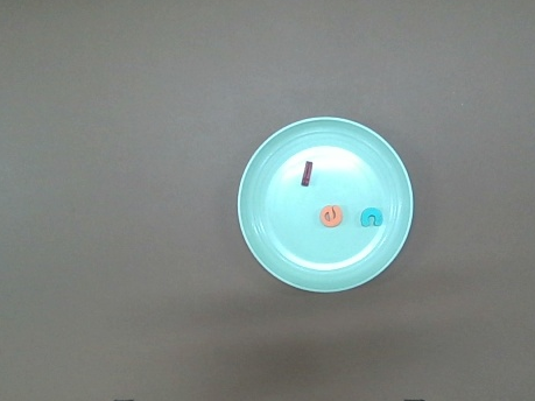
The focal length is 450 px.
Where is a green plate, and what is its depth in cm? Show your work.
Pixel: (359, 175)
Endpoints: (238, 204), (412, 204)
Span in pixels = 412 - 238 = 174 px
Real span: about 19.5 cm
Distance = focal length * real span / span in pixels = 450 * 19.5 / 174 = 50.4 cm
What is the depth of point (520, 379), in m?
0.55
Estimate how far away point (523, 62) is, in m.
0.51
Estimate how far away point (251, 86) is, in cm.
52.1
